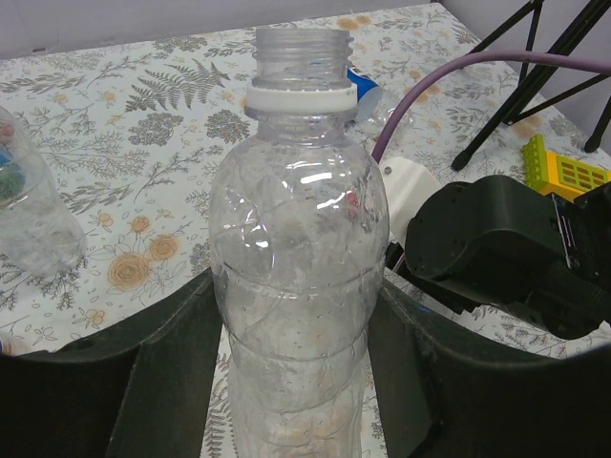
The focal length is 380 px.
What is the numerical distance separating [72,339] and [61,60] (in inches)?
15.76

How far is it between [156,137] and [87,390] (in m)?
0.463

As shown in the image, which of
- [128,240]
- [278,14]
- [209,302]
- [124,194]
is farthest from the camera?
[278,14]

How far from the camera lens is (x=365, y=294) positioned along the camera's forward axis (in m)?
0.116

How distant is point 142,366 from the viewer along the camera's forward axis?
2.79 inches

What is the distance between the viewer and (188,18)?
582 millimetres

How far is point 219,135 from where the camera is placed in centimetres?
48.7

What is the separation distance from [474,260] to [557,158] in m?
0.447

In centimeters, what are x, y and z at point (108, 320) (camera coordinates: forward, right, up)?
(34.6, -17.7, -8.2)

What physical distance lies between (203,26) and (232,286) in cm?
61.7

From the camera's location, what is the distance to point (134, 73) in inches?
20.53

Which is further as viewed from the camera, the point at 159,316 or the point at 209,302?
the point at 209,302

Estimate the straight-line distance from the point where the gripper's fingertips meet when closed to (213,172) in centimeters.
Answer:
33.4

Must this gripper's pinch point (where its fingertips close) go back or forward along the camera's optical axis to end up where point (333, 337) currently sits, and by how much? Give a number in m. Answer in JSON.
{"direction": "back", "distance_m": 0.033}

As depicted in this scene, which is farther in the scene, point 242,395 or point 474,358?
point 242,395

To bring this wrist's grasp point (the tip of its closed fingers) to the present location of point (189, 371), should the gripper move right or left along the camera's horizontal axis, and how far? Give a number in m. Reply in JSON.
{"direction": "left", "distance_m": 0.028}

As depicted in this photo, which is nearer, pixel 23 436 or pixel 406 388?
pixel 23 436

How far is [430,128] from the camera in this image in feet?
1.844

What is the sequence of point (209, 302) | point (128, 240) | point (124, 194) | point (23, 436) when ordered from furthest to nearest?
point (124, 194) → point (128, 240) → point (209, 302) → point (23, 436)

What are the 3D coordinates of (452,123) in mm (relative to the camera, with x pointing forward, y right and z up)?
(576, 238, 169)

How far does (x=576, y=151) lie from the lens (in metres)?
0.591

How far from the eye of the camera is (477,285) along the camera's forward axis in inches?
7.85

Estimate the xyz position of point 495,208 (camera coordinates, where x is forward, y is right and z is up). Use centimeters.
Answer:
(17.9, 9.5, 1.2)

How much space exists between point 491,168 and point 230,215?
1.755 ft

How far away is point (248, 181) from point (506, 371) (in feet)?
0.244

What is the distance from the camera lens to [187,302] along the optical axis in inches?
4.11

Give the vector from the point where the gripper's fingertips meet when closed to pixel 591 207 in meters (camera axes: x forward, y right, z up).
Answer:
(0.065, 0.172, 0.033)
